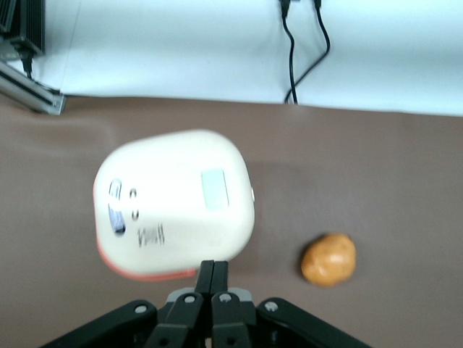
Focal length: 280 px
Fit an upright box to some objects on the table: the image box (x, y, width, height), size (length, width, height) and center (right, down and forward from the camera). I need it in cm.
1. brown potato: [301, 233, 55, 53], [8.9, 6.9, 4.9], [15.4, 13.7, 44.3] cm

